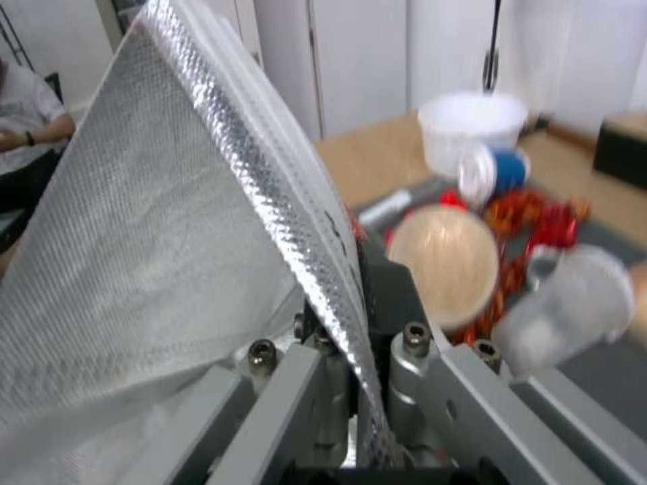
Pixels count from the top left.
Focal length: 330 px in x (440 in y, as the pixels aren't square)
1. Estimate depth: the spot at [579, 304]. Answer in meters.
0.375 m.
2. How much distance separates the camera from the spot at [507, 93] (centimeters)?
97.0 cm.
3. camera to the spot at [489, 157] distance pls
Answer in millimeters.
612 mm.
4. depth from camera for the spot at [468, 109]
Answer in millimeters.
824 mm.
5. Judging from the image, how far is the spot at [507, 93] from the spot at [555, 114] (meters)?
0.164 m.
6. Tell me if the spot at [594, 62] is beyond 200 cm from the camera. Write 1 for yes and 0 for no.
0
